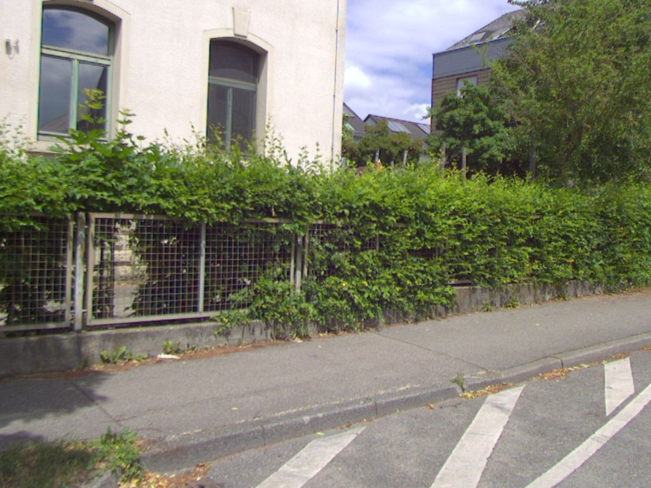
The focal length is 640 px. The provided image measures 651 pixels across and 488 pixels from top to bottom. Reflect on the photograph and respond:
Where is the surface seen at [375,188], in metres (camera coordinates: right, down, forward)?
(0.58, -0.62, 7.45)

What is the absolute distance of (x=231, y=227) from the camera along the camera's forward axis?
6818 millimetres

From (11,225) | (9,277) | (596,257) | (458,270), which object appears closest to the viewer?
(11,225)

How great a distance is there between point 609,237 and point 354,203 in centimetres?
562

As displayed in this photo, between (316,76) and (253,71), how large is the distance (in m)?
1.27

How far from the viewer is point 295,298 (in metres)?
6.87

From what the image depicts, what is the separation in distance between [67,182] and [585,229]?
8015mm

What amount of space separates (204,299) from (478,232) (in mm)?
4496

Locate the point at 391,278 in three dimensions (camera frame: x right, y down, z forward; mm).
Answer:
(782, 395, 7685)

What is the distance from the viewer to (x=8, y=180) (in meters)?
5.23

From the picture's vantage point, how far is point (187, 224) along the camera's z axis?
259 inches

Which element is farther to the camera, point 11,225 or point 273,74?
point 273,74

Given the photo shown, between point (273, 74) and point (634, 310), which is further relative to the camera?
point (273, 74)

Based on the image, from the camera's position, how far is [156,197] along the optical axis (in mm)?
5856

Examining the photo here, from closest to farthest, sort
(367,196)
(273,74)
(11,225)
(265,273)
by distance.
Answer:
(11,225), (265,273), (367,196), (273,74)

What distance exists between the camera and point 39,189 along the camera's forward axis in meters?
5.22

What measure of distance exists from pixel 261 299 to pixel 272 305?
134 millimetres

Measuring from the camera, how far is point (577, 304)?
30.5 ft

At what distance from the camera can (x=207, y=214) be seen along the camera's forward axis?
20.2 ft

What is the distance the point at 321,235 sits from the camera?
8127 millimetres

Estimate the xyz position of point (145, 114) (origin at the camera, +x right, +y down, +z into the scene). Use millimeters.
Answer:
(-2886, -2001, 10193)

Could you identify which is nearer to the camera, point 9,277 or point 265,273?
point 9,277

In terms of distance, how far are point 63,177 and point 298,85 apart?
7.05m
